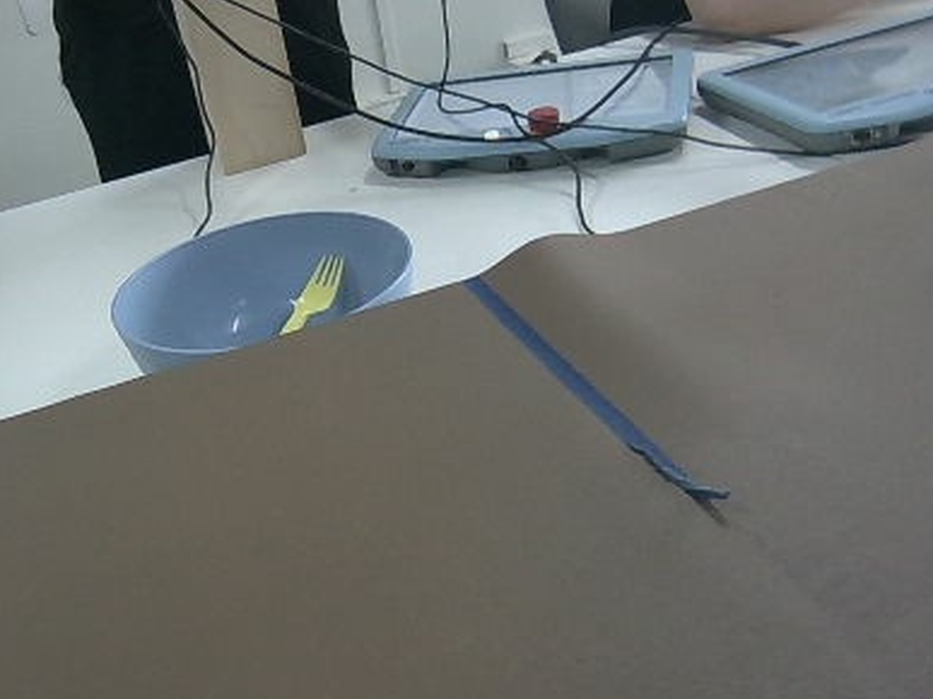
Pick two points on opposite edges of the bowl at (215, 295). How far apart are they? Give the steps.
True size ≈ 19.6 cm
Edges: (114, 324), (404, 235)
Apparent size = √((404 - 114)² + (324 - 235)²) = 303 px
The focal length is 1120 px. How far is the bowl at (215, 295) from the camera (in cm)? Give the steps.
Depth = focal length × true size / apparent size = 1120 × 19.6 / 303 = 72.4 cm
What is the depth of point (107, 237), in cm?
110.1
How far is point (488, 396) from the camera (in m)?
0.53
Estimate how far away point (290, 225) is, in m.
0.79
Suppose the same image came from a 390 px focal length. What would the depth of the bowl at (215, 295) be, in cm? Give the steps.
Depth = focal length × true size / apparent size = 390 × 19.6 / 303 = 25.2 cm
